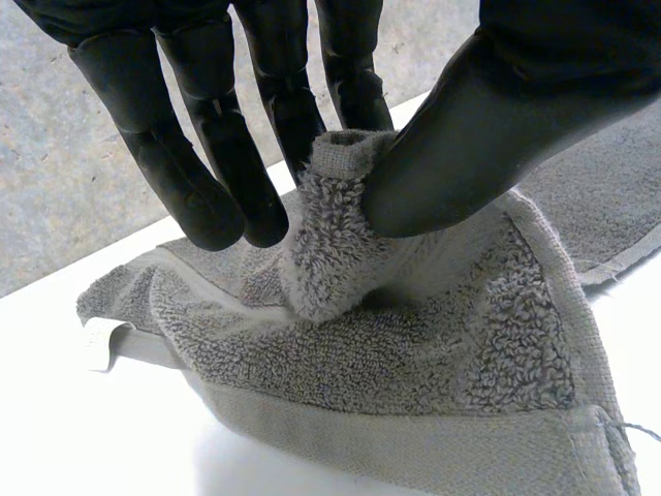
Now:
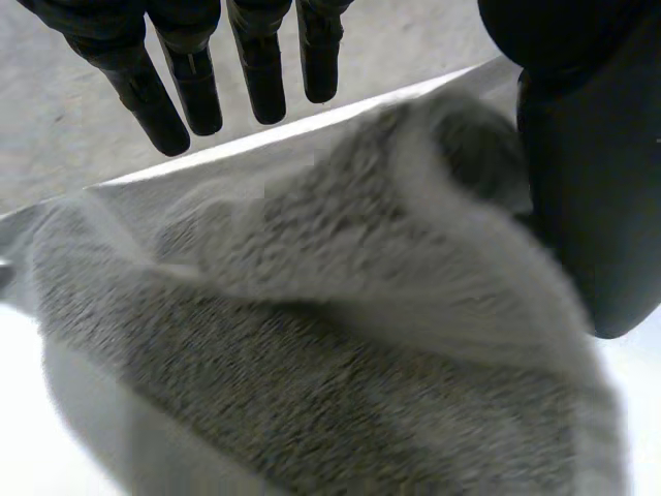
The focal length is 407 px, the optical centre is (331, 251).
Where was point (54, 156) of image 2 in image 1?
[92, 213]
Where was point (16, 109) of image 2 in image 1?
[56, 175]
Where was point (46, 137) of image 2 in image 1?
[85, 197]
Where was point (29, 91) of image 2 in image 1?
[66, 157]
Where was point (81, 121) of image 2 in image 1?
[113, 177]
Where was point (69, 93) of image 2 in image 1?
[101, 154]
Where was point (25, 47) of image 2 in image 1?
[59, 118]
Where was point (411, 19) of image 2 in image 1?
[398, 38]
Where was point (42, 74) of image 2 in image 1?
[76, 141]
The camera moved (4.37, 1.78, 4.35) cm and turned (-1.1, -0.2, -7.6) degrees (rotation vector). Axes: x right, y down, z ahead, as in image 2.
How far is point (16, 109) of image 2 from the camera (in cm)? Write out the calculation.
Same point in image 1: (56, 175)
Lens distortion: small
Without the rotation = (56, 175) rotated by (1.1, 0.2, 7.6) degrees = (70, 131)
Parallax in x = 70 - 16 = 54 px
Pixels from centre = 70 - 331 = -261 px
Depth = (focal length * move right - pixels from centre * move ahead) / parallax = (407 * 4.37 - (-261) * 4.35) / 54 = (1778.59 - (-1135.35)) / 54 = 2913.94 / 54 = 54.0 cm
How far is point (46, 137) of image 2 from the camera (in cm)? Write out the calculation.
Same point in image 1: (85, 197)
Lens distortion: small
Without the rotation = (85, 197) rotated by (1.1, 0.2, 7.6) degrees = (96, 157)
Parallax in x = 96 - 46 = 50 px
Pixels from centre = 96 - 331 = -235 px
Depth = (focal length * move right - pixels from centre * move ahead) / parallax = (407 * 4.37 - (-235) * 4.35) / 50 = (1778.59 - (-1022.25)) / 50 = 2800.84 / 50 = 56.0 cm
